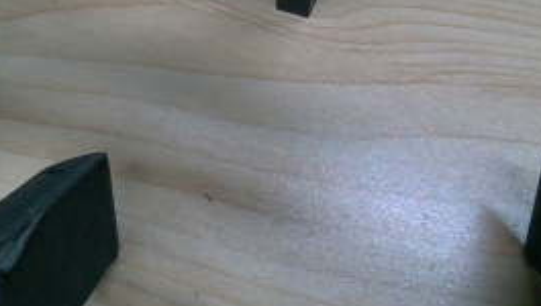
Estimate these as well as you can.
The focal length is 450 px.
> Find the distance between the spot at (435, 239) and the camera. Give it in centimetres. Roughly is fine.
12 cm
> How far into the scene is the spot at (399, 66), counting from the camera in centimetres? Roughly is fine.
14 cm
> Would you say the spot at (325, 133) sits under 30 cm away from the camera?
Yes
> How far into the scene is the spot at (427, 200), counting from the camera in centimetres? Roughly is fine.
12 cm
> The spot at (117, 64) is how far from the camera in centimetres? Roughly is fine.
15 cm
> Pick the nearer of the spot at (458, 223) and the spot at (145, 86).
The spot at (458, 223)
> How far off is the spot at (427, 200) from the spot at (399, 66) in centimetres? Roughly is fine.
4 cm
